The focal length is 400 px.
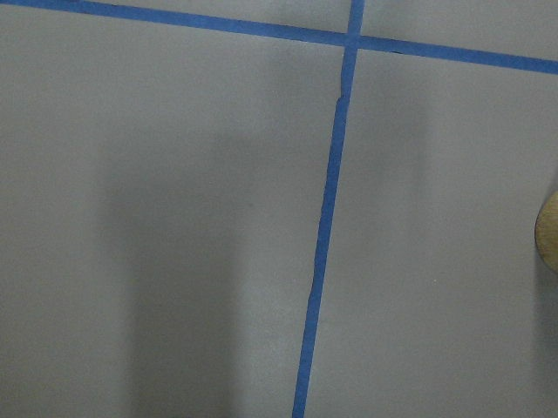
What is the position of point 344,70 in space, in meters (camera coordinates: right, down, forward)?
(0.051, -0.108, 0.317)

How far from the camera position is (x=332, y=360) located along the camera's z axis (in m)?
0.33

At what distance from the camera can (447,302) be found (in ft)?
1.08

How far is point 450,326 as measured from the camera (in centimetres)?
33.0

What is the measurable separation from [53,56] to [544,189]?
405 millimetres

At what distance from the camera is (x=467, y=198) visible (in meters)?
0.32

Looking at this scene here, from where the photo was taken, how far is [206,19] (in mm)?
316

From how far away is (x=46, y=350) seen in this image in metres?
0.34

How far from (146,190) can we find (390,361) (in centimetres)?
24.4

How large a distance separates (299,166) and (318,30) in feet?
0.35

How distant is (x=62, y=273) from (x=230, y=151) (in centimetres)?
17.2

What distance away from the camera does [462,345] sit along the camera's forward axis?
1.084ft

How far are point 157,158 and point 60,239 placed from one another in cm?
10.5

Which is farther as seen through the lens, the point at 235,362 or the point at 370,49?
the point at 235,362

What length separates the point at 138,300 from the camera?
33.3 cm

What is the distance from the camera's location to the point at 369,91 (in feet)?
1.04

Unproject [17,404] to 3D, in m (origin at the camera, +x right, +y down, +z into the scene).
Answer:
(-0.225, 0.169, 0.342)

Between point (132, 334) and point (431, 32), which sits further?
point (132, 334)

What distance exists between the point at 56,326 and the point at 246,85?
9.99 inches

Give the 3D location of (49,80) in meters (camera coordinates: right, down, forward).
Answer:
(-0.185, -0.102, 0.322)
